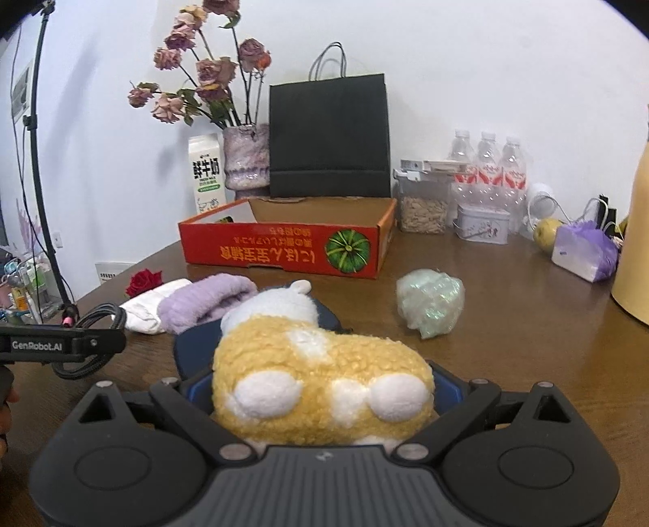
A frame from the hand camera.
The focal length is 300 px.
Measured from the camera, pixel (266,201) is 24.6 in away.
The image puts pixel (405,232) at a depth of 22.9 in.
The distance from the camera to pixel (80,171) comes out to 34.0 in.
